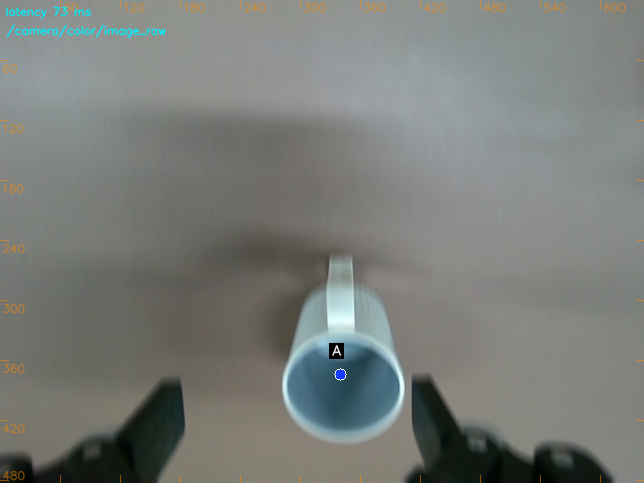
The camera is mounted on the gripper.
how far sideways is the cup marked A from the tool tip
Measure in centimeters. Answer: The side offset from the fingertips to the cup marked A works out to 2.6 centimetres to the right.
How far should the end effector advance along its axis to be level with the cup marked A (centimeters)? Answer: Projected onto the approach axis, the distance from the fingertips to the cup marked A comes to 16.3 centimetres.
